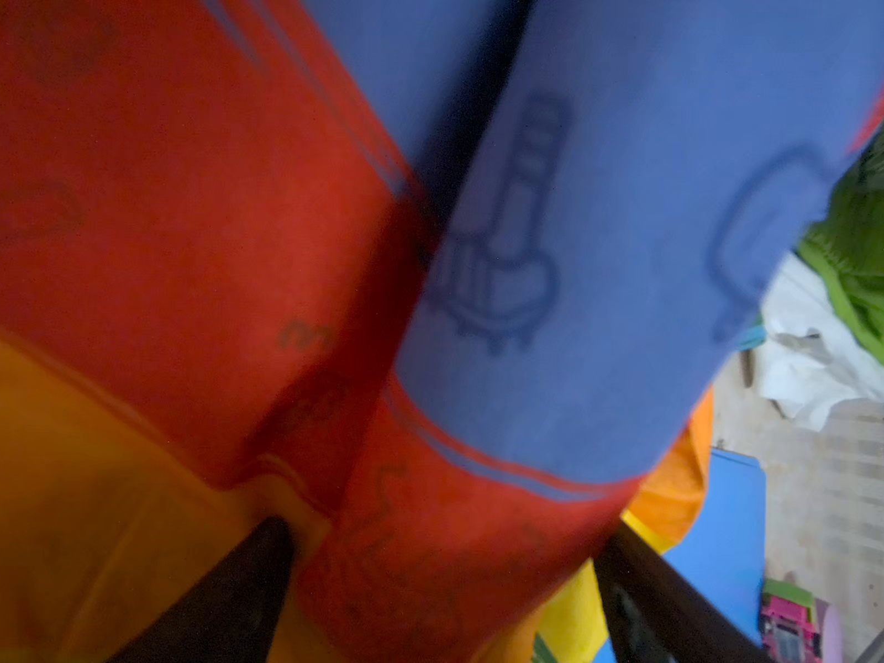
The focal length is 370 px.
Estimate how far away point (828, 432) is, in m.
0.379
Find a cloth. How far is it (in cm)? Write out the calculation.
Pixel: (815, 369)
Opposite edges: (756, 387), (844, 323)
Size in the image = sqrt((844 - 756)^2 + (387 - 323)^2) = 109 px
True size: about 7.4 cm
Depth = focal length * true size / size in the image = 370 * 7.4 / 109 = 25.1 cm
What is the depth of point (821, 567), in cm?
34.7
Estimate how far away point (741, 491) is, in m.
0.253
